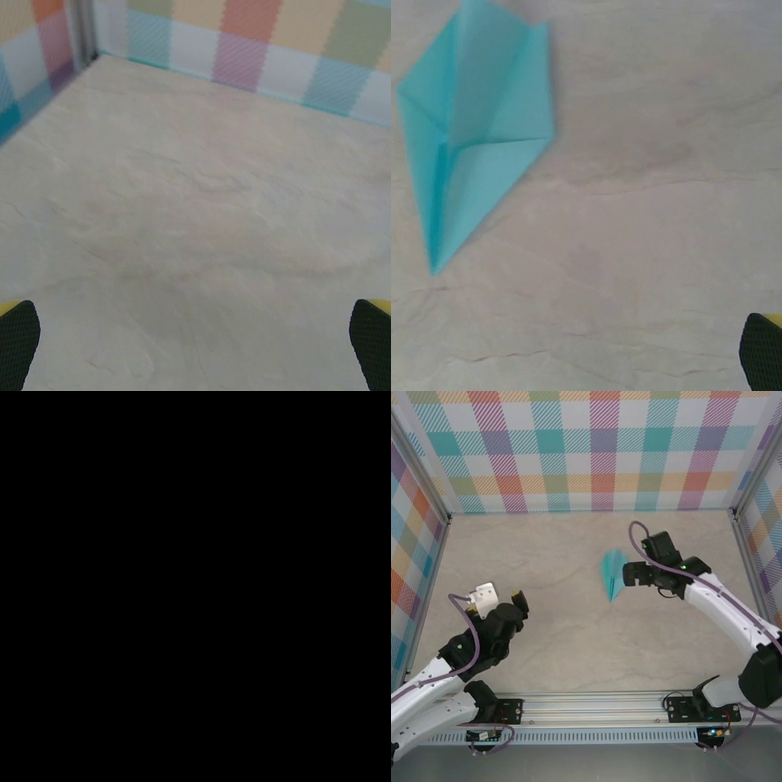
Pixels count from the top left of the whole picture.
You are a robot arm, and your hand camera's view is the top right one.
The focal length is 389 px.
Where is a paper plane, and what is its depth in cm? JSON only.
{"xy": [476, 147], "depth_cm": 27.9}
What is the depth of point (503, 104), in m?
0.294
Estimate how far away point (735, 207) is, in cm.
26.9
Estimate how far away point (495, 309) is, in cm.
26.9
